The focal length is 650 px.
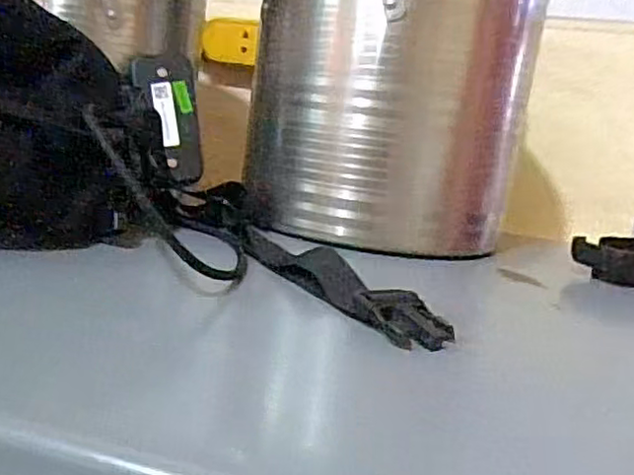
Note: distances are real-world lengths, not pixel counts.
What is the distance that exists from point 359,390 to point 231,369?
4.60 inches

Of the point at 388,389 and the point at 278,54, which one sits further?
the point at 388,389

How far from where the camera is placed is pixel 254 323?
580mm

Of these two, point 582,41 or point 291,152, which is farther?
point 582,41

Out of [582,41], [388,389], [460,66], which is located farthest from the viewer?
[582,41]

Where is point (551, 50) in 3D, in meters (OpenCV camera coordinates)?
(0.253, -0.205, 0.752)

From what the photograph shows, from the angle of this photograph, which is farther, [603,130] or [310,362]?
[603,130]

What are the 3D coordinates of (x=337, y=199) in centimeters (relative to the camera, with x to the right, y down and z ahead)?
(1.4, -2.9, 51.8)

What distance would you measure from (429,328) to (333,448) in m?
0.301

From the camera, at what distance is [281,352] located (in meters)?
0.580

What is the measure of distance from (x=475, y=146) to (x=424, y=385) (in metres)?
0.201

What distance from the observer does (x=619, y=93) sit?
2.455 feet

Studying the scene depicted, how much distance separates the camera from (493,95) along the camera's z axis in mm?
509

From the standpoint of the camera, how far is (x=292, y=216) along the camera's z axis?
516 millimetres

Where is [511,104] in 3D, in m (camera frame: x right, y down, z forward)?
(0.144, -0.100, 0.515)

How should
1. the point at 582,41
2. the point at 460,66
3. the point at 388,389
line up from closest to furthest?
the point at 460,66 < the point at 388,389 < the point at 582,41

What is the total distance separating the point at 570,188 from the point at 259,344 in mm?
411

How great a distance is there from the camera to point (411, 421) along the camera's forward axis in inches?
22.17

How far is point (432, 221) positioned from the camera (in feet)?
1.705

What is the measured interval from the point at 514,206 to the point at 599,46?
0.191m

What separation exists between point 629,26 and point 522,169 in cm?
18.0

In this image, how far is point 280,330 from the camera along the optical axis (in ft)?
1.890

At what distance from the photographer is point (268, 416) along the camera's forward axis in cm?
59.2
